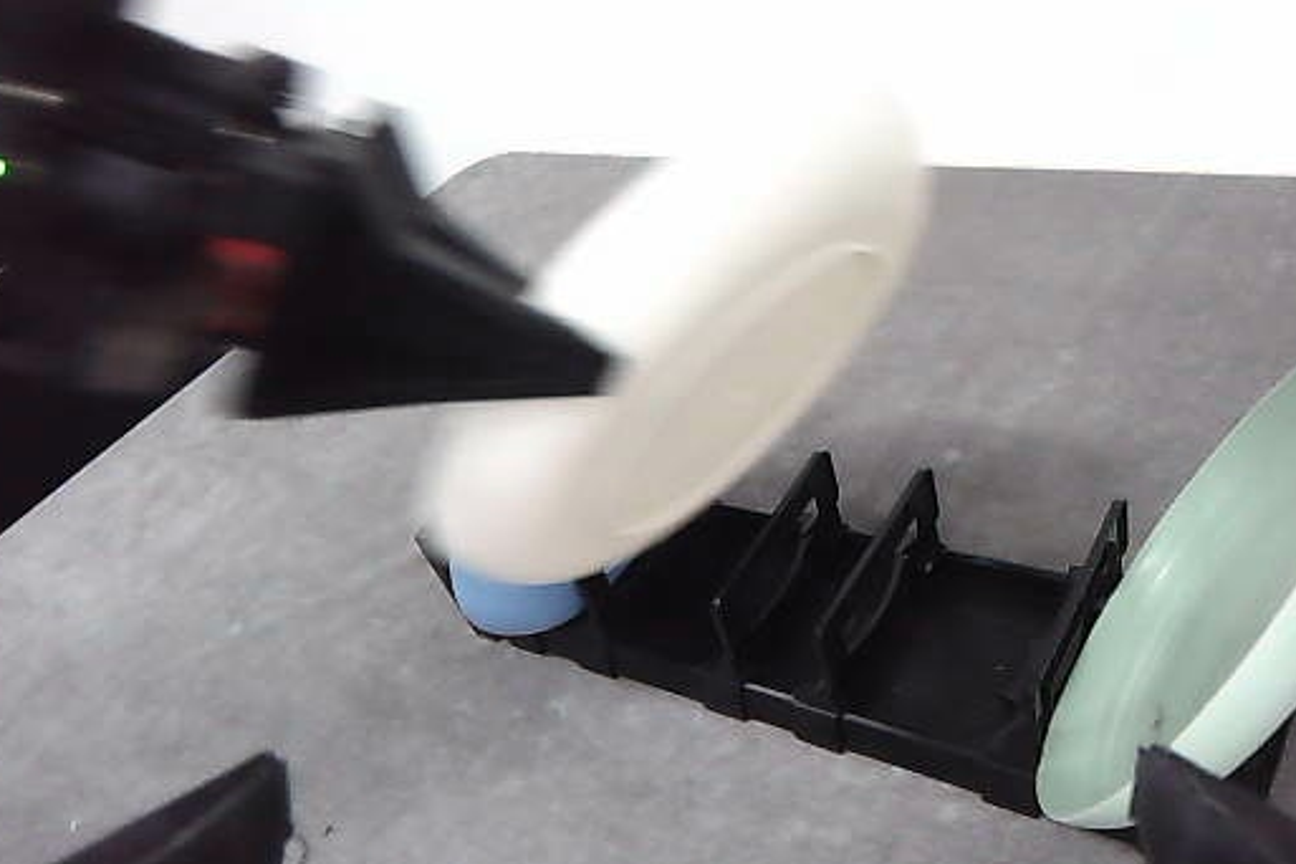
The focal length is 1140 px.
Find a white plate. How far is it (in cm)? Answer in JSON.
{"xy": [703, 342], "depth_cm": 32.0}
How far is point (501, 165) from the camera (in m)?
1.105
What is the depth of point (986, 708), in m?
0.498
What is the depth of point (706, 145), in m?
0.309
